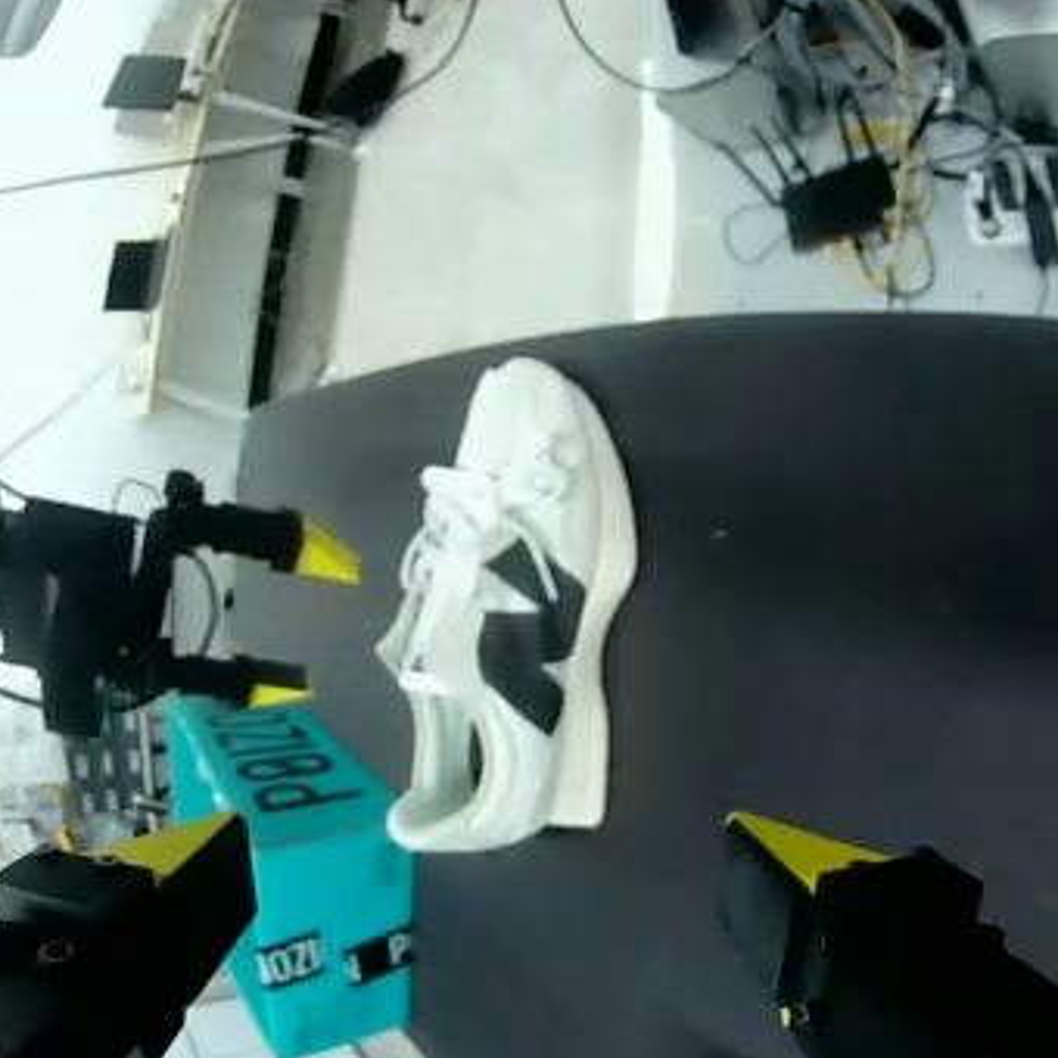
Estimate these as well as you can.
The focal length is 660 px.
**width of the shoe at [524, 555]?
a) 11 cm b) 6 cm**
a

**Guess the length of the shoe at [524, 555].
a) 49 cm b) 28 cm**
b

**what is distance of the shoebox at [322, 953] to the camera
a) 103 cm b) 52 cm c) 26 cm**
b

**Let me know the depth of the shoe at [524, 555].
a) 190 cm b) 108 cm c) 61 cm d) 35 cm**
d

